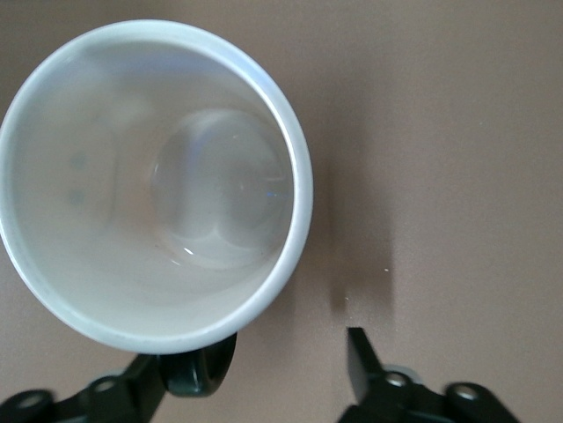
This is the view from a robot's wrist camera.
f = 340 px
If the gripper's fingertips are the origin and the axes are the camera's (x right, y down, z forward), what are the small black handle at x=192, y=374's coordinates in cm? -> (-2.1, -0.3, -4.5)
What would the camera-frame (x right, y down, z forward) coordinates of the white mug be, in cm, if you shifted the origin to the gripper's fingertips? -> (-5.8, -8.0, 2.2)
